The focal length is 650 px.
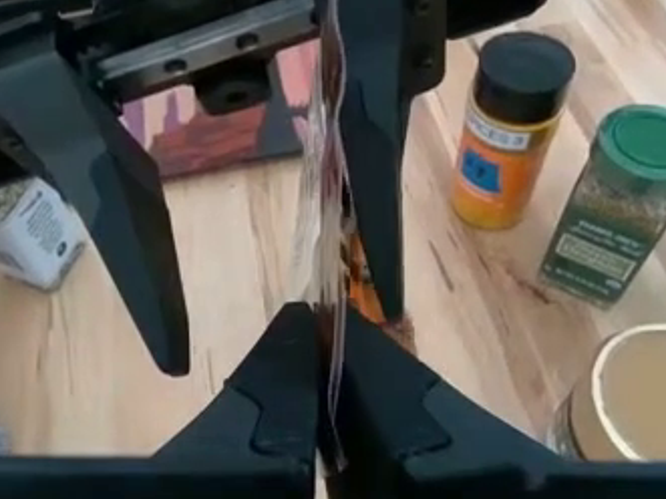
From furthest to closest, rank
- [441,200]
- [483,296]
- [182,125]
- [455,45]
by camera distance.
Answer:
1. [455,45]
2. [182,125]
3. [441,200]
4. [483,296]

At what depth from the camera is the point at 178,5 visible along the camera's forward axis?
0.151 meters

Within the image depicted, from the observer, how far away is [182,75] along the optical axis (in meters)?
0.170

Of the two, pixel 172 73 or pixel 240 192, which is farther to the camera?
pixel 240 192

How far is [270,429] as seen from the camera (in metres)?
0.063

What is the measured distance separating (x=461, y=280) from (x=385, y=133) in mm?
254

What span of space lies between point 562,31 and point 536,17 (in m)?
0.023

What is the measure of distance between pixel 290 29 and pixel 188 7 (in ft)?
0.091

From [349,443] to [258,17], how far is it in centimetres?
11.6

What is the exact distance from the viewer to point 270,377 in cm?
7.6

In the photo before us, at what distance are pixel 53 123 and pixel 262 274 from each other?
24.8cm

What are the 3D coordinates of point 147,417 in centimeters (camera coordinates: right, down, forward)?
(-9.7, 8.8, 33.7)

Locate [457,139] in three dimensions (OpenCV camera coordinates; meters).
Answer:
(0.081, -0.073, 0.438)

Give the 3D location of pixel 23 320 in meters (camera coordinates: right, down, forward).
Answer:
(-0.183, 0.043, 0.370)

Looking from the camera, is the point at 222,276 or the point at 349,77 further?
the point at 222,276

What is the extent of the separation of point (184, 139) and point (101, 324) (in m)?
0.139

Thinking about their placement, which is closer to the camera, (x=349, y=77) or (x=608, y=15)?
(x=349, y=77)

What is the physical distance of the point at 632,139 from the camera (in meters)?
0.295

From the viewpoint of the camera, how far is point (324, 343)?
0.088 metres

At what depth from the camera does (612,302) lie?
1.184 ft

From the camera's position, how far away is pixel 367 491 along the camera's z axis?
0.246 feet

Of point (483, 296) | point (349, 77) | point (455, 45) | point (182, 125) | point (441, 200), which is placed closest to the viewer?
point (349, 77)

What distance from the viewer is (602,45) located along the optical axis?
1.586 ft
